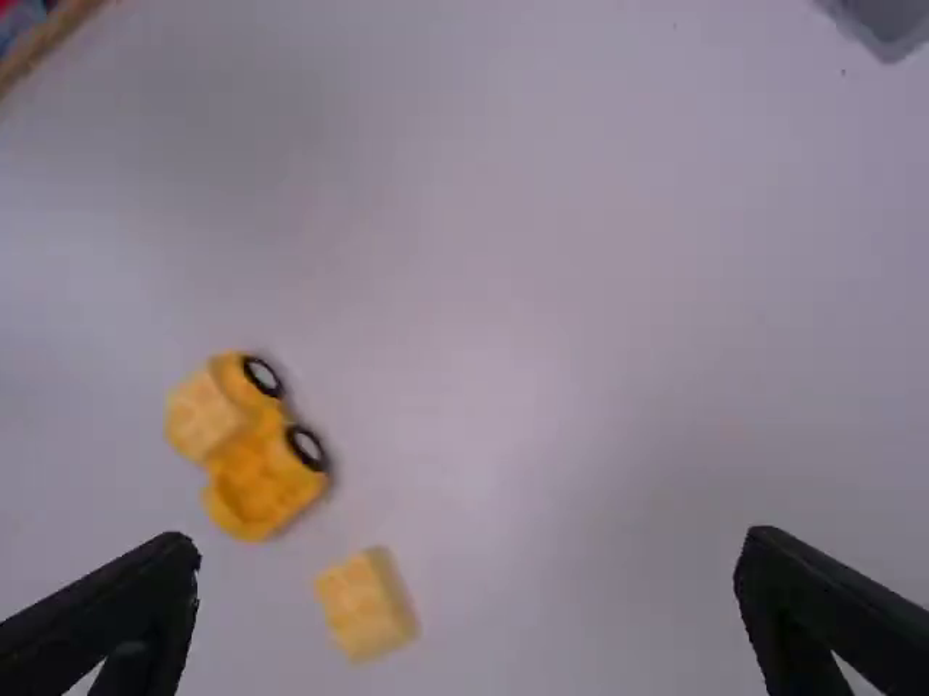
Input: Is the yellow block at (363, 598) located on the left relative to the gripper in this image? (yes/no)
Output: yes
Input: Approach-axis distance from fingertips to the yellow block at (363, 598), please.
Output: About 123 mm, forward only.
